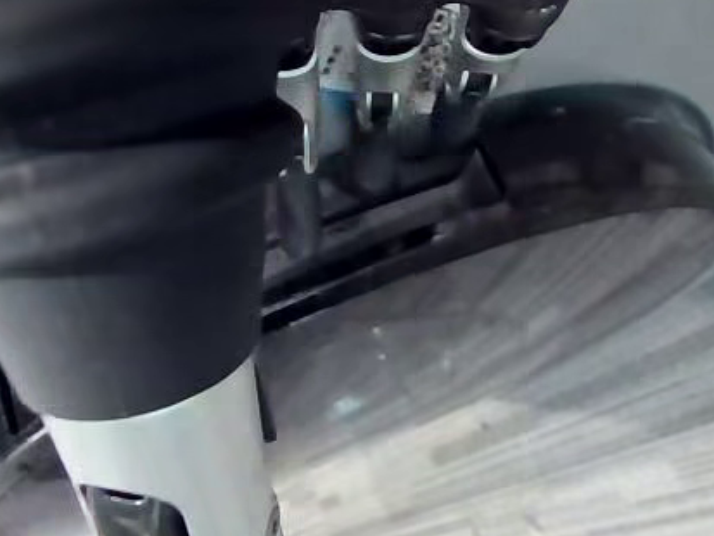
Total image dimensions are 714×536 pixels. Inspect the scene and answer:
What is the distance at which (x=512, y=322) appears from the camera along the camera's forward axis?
0.688ft

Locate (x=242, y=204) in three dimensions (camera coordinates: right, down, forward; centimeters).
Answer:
(-1.3, -0.7, 5.9)

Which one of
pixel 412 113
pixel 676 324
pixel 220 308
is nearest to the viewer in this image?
pixel 220 308

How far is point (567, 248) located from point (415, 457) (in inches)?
31.44

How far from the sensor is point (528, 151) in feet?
0.491

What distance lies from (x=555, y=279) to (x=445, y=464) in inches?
28.78

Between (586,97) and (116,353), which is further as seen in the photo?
(586,97)

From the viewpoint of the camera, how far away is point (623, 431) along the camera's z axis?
0.638 m

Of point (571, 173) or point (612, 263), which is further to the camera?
point (612, 263)

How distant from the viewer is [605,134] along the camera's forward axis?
0.524 feet

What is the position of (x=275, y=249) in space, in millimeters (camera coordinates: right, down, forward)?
(-21, -5, 136)

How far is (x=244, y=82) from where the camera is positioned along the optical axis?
2.15 inches

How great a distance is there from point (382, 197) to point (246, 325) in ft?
0.244

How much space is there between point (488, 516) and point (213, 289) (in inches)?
32.60

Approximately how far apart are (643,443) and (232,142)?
685 mm

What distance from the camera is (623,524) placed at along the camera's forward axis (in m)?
0.643

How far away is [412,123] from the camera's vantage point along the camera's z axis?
0.399 ft

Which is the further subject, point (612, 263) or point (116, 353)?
point (612, 263)

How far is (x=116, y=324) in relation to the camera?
0.195 feet

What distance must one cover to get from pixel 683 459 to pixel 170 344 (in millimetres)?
663

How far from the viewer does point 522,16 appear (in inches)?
3.50

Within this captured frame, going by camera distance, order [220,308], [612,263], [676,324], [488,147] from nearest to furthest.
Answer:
1. [220,308]
2. [488,147]
3. [612,263]
4. [676,324]

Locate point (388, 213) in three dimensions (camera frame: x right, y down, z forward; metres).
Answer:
(0.008, -0.015, 0.142)
